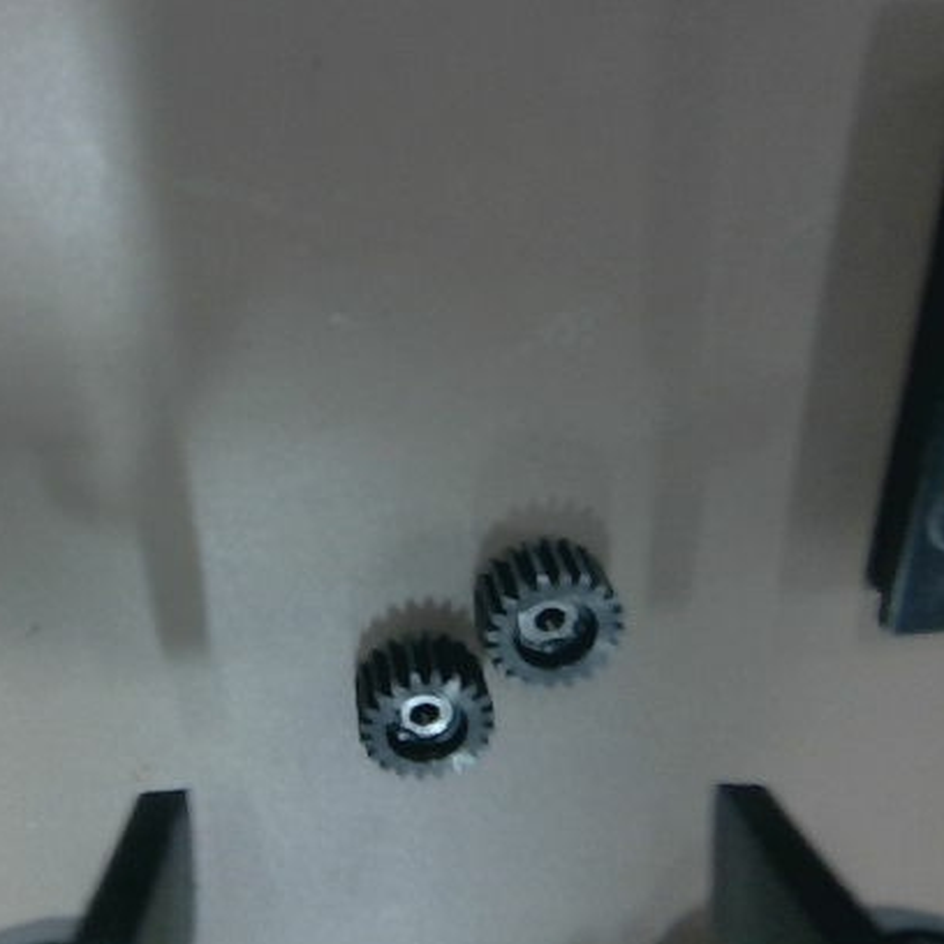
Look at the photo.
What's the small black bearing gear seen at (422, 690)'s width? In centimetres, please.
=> 2.1 centimetres
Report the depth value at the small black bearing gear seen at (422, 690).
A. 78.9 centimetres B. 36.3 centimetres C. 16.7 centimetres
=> C
